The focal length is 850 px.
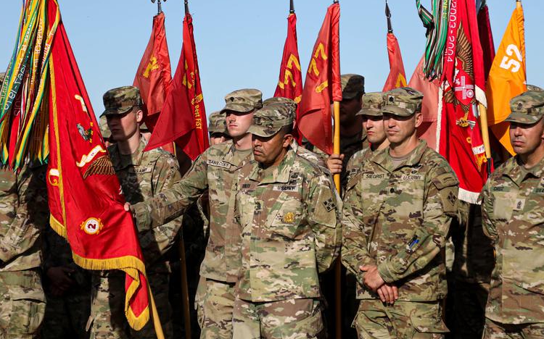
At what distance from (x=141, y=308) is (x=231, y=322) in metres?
0.82

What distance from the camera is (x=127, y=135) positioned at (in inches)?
324

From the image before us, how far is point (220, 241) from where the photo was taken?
7493mm

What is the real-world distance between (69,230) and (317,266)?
6.84 ft

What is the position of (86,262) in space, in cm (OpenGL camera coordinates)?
(-152, -77, -700)

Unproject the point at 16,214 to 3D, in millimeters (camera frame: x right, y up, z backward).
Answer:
(-2396, -425, -8000)

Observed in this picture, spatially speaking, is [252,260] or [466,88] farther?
[466,88]

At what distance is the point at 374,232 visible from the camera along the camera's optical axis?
23.4ft

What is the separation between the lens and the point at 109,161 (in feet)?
23.9

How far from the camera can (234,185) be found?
23.8 ft

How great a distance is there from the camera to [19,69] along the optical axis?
278 inches

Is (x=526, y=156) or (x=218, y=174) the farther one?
(x=218, y=174)

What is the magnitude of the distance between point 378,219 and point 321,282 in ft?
7.11

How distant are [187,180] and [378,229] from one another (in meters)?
1.78

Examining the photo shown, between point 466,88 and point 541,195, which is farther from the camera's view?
point 466,88

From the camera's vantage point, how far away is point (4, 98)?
278 inches

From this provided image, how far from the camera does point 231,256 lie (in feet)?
23.9

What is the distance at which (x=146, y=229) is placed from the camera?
732 cm

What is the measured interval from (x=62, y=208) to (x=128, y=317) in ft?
3.57

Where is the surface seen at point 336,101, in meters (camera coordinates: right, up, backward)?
(0.67, 0.71, -8.81)

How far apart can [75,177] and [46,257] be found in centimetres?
276
